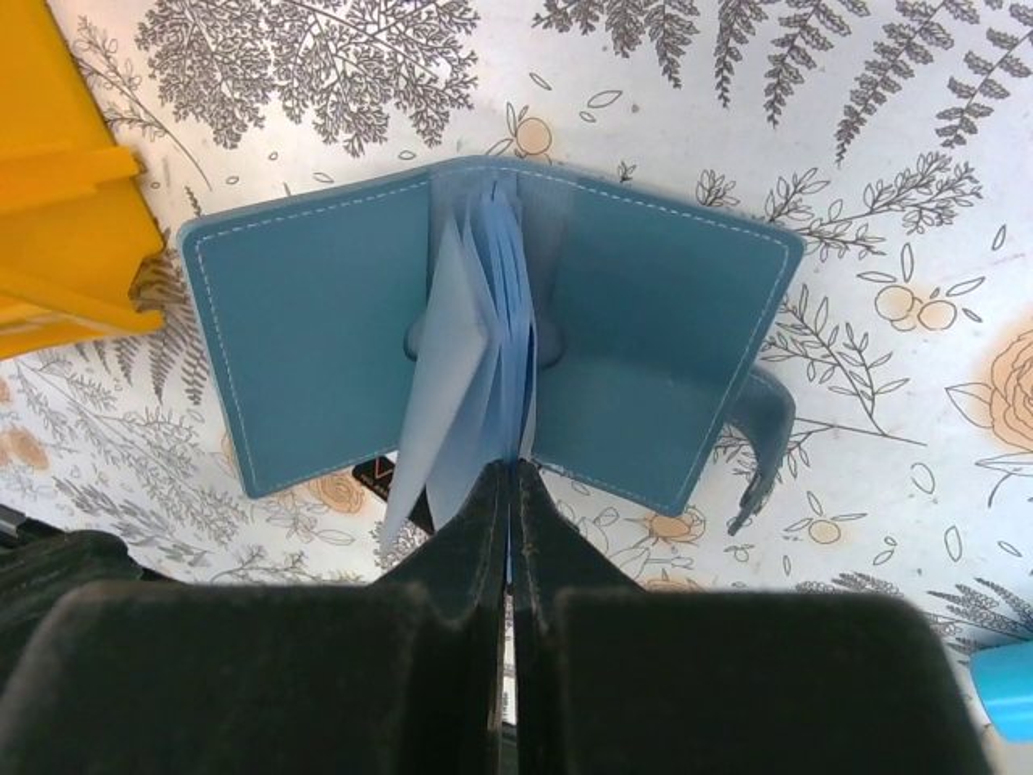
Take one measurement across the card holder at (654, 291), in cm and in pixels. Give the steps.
Actual span ≈ 13.7 cm
Edges: (202, 330), (758, 343)
Apparent span = sqrt((758 - 202)^2 + (343 - 330)^2) = 556 px
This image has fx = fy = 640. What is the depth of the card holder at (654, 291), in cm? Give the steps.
Distance = focal length * actual span / apparent span = 640 * 13.7 / 556 = 15.8 cm
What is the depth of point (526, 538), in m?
0.097
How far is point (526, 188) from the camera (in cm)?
16.4
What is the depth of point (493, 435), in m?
0.141
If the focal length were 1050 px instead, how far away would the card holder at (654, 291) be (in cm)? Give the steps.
Distance = focal length * actual span / apparent span = 1050 * 13.7 / 556 = 25.9 cm
